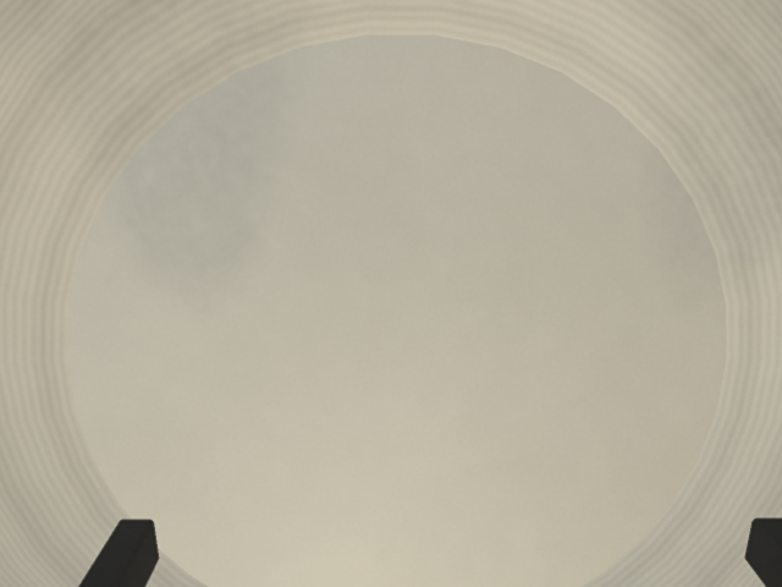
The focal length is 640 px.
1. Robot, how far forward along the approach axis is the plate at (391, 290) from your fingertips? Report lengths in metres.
0.042 m
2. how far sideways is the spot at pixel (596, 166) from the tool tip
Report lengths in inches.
right 1.3 in
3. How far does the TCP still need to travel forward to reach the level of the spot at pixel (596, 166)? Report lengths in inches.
1.7 in
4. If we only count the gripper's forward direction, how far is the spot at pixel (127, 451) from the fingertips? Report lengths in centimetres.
4.1 cm
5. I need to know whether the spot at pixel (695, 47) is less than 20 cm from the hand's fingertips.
yes
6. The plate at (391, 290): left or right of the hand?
left
